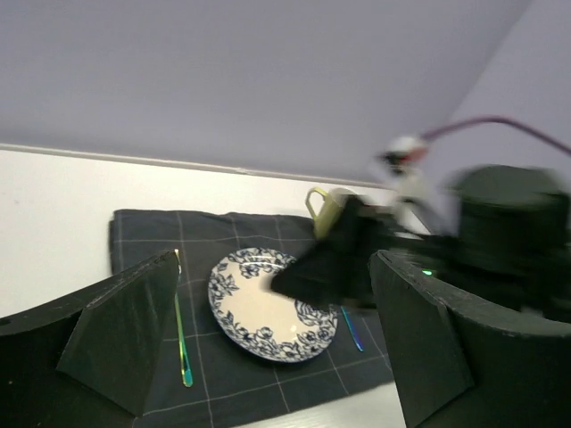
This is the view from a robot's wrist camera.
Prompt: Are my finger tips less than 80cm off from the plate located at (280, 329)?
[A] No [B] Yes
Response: [B]

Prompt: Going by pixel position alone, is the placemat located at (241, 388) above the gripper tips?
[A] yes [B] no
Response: [B]

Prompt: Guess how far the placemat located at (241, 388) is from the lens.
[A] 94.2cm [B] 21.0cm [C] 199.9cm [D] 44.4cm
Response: [D]

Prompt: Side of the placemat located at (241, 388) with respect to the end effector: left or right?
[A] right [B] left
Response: [B]

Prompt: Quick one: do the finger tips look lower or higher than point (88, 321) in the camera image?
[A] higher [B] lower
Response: [A]

